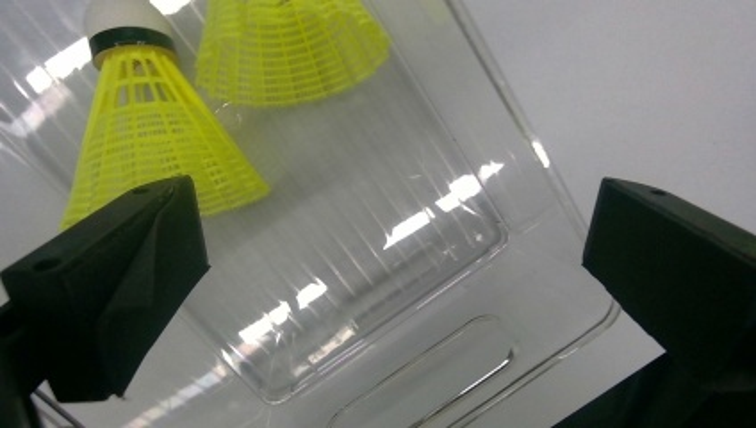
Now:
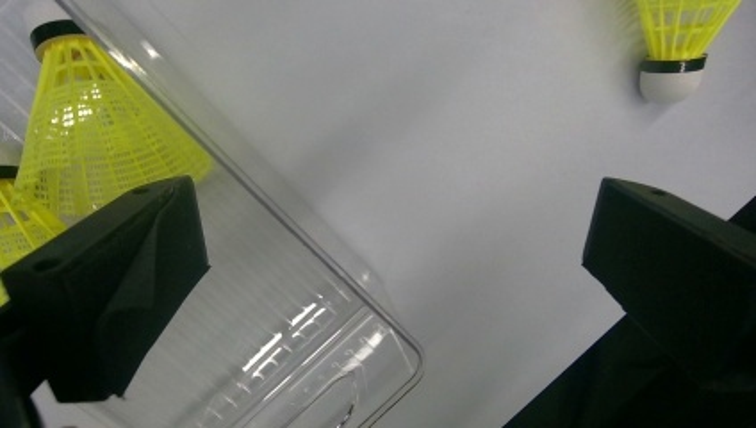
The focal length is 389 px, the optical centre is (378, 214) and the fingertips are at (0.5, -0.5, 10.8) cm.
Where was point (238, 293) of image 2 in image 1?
[377, 189]
